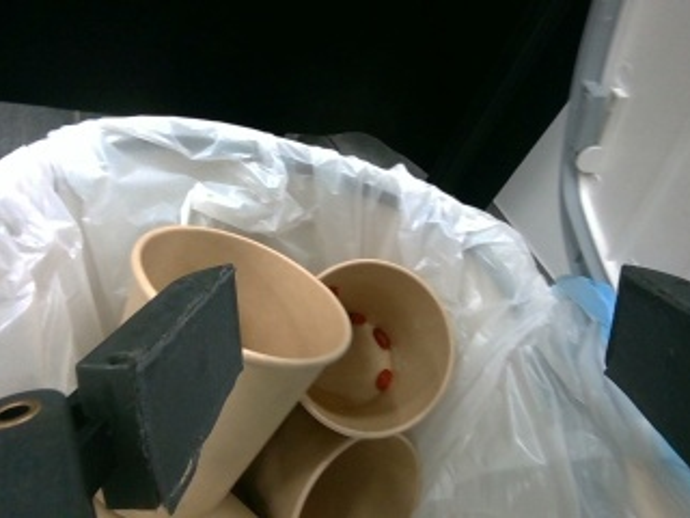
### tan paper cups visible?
Yes.

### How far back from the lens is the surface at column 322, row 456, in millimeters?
192

